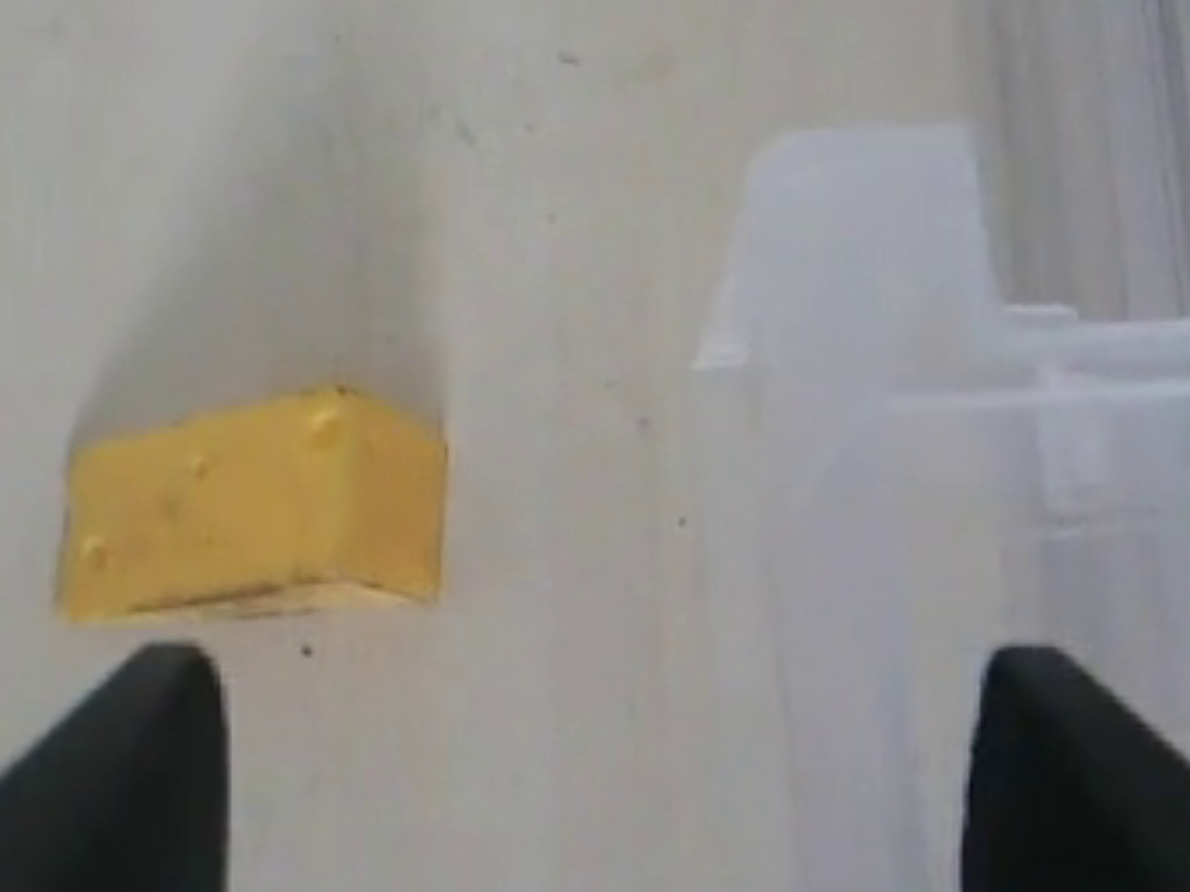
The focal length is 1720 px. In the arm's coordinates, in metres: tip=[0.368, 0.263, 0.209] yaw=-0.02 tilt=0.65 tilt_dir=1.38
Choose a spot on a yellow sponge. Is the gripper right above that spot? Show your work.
Yellow sponge: pixel (299, 501)
Where the gripper would land: (447, 791)
Gap right in the image ≈ -0.030 m
Gap up in the image ≈ 0.047 m
Image right, in the arm's axes = (cos(yaw), sin(yaw)) = (cos(-0.02), sin(-0.02)) = (1.000, -0.020)
Image up, in the arm's axes = (-sin(yaw), cos(yaw)) = (0.020, 1.000)
Move = gap right × image right + gap up × image up = -0.030 × (1.000, -0.020) + 0.047 × (0.020, 1.000) = (-0.029, 0.048) m
Target = tip + move = (0.368, 0.263) + (-0.029, 0.048) = (0.339, 0.311) m
Distance to move = √((-0.029)² + 0.048²) = 0.056 m
Lined up (within 0.02 m)? 0.056 ≥ 0.02, so no
